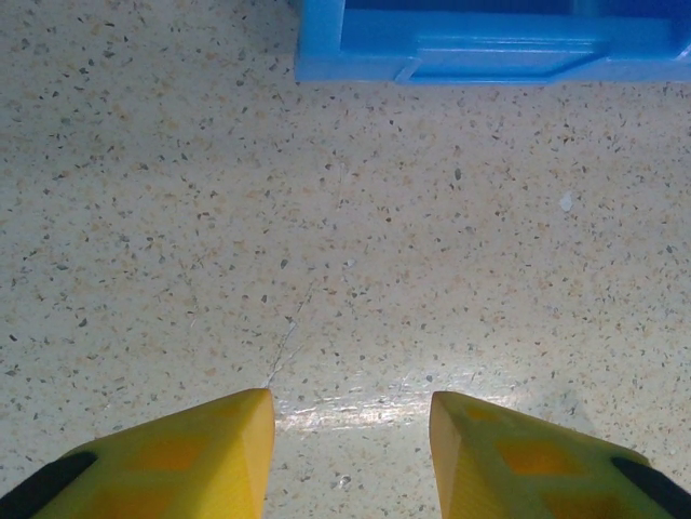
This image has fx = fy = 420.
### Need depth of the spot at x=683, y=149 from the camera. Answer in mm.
228

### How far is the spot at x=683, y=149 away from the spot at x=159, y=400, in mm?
302

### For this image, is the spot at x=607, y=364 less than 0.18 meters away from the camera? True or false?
false

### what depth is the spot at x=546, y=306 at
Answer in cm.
22.6

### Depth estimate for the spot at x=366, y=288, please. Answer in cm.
20.6

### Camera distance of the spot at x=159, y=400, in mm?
194

